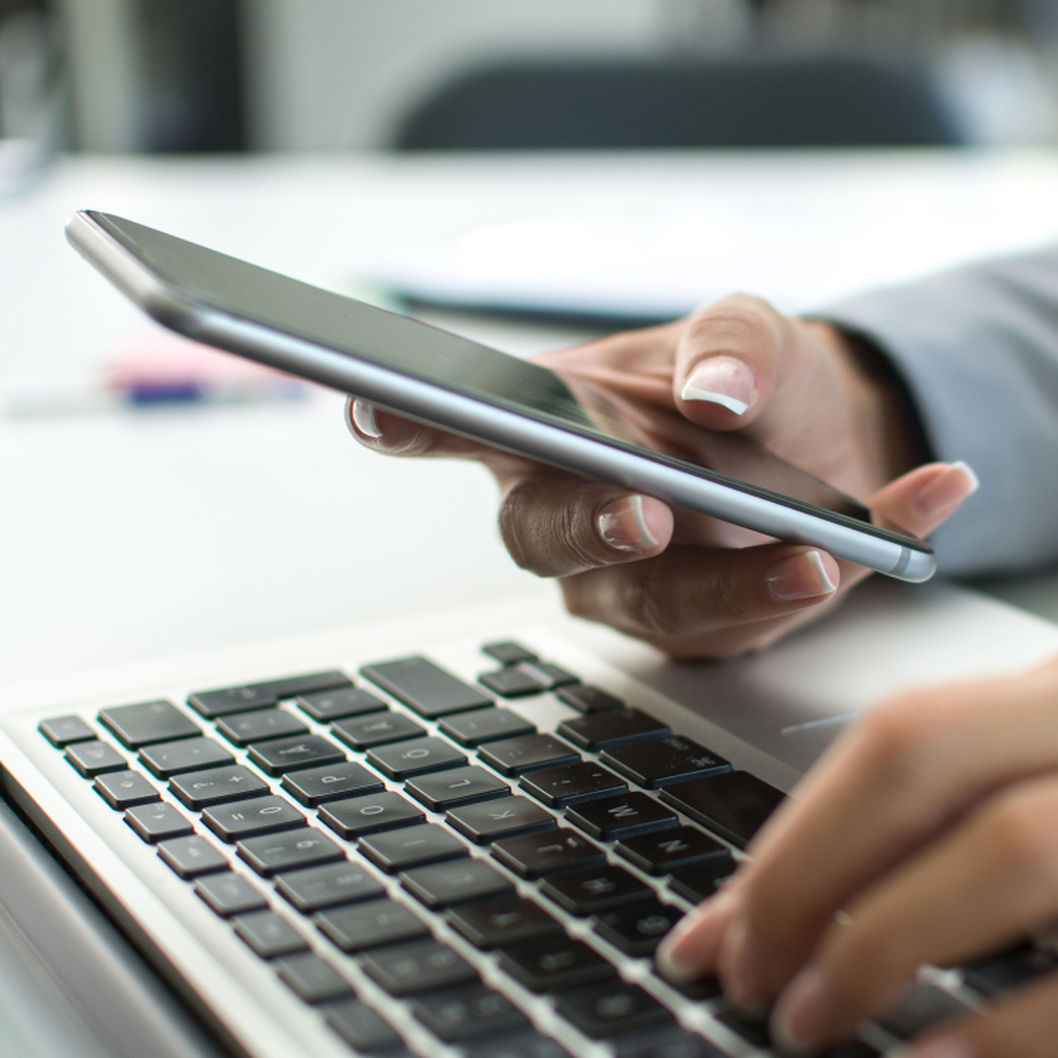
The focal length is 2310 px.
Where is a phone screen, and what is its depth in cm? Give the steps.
Position in the image: (473, 365)
Endpoints: (91, 212), (917, 546)
Apparent size = √((917 - 91)² + (546 - 212)²) = 891 px
Actual size ≈ 15.1 cm
Depth = focal length × actual size / apparent size = 2310 × 15.1 / 891 = 39.1 cm
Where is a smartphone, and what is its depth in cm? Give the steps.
Position in the image: (483, 392)
Endpoints: (66, 231), (929, 558)
Apparent size = √((929 - 66)² + (558 - 231)²) = 923 px
Actual size ≈ 14.9 cm
Depth = focal length × actual size / apparent size = 2310 × 14.9 / 923 = 37.3 cm
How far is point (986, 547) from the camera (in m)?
0.523
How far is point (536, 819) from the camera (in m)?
0.377
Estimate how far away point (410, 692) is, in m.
0.423
